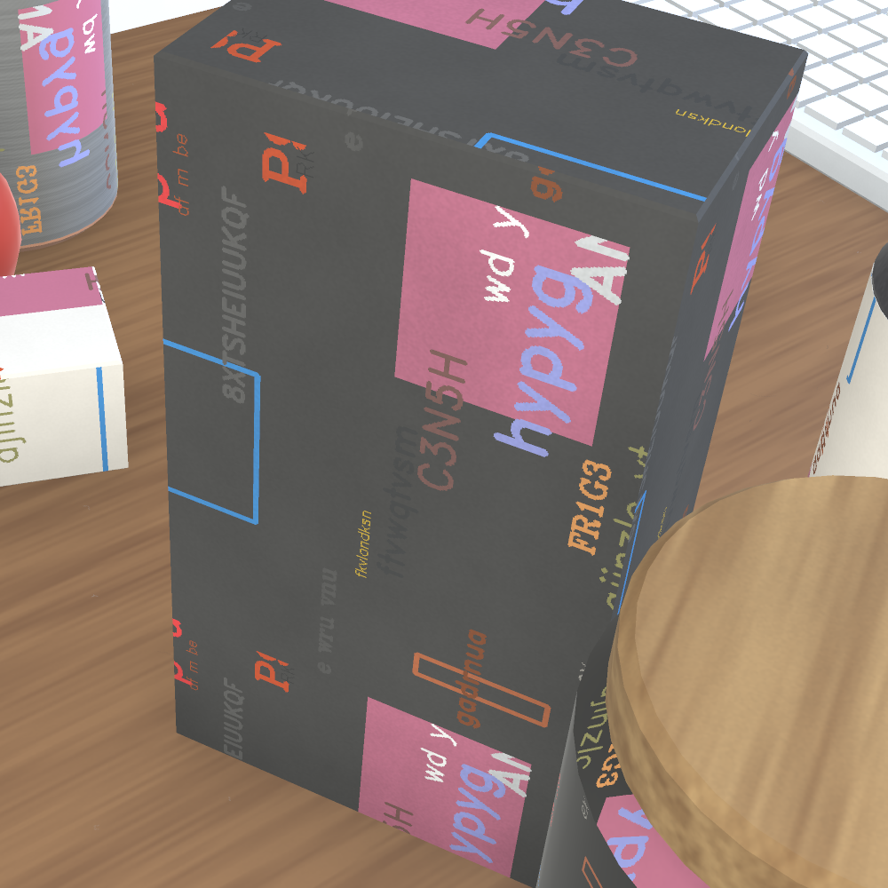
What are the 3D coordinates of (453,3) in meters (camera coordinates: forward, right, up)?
(0.289, 0.002, 0.079)

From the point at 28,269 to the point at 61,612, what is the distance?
0.501 feet

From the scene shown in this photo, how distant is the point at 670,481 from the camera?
0.309m

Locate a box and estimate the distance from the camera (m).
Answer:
(440, 373), 0.279 m

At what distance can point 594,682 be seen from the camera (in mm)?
232

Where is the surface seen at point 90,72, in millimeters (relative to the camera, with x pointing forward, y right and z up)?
(499, -110, 115)

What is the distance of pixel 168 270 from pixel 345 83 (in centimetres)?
5.3

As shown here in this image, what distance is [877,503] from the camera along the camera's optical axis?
240 mm

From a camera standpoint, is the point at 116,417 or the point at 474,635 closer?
the point at 474,635

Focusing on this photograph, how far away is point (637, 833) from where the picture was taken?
0.211 m

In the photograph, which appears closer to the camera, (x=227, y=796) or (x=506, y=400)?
(x=506, y=400)

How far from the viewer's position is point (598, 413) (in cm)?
27.0

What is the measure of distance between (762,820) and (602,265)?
0.311ft

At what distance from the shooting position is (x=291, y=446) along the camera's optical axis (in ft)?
1.003

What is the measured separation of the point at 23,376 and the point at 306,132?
0.180m

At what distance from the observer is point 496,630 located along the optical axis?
0.311 metres

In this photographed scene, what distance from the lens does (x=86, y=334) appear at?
1.412 feet

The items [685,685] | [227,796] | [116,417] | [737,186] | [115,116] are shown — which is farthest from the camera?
[115,116]
